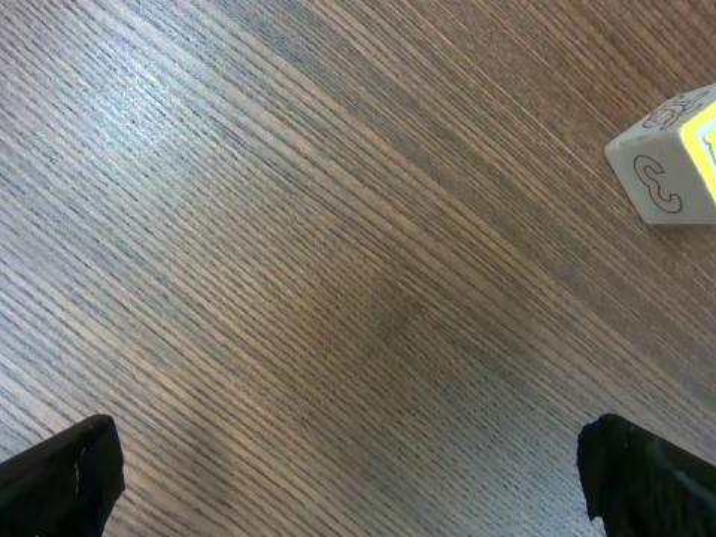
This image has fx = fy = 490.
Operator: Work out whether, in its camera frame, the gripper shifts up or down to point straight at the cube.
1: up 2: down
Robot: 1: up
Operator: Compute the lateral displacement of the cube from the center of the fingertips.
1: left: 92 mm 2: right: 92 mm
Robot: 2: right: 92 mm
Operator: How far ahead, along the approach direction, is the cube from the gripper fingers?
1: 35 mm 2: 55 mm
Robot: 2: 55 mm
